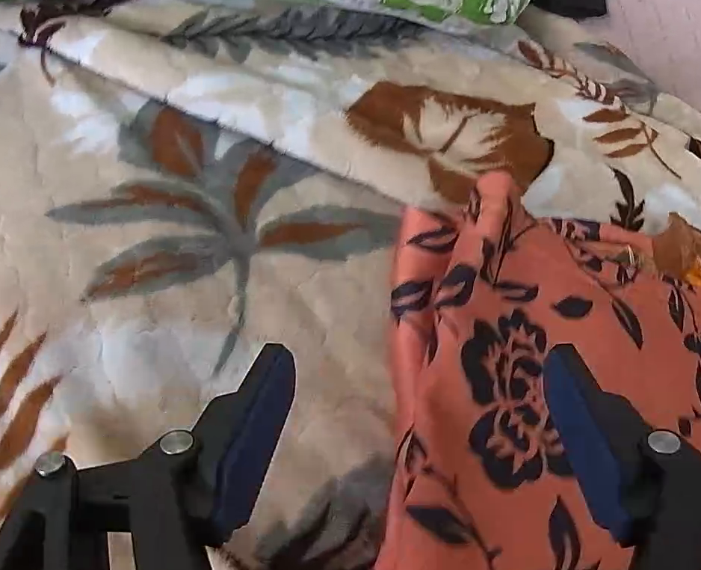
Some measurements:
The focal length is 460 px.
Q1. I want the one farther from the camera, the point at x=87, y=432 or the point at x=166, y=262.
A1. point at x=166, y=262

Q2. Is the gap between the camera and the bare leaf-print blanket at x=119, y=243 smaller than 25 centimeters? Reply YES or NO.
A2. YES

Q3. How far do you reckon the point at x=679, y=60 is from the bare leaf-print blanket at x=119, y=243, in cm? Roughly is fine.
A3. 47

Q4. Between the point at x=495, y=73 and the point at x=635, y=464, which is further from where the shot was taken?
A4. point at x=495, y=73

Q5. Is the point at x=427, y=271 nearer the camera than the point at x=679, y=60 is? Reply YES or NO.
A5. YES

